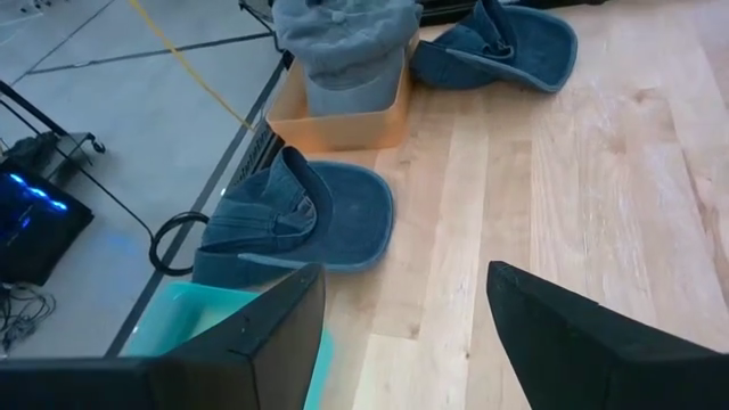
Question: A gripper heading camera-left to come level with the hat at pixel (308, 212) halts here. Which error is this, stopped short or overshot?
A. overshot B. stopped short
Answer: B.

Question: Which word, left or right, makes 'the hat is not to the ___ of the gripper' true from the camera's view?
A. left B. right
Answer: B.

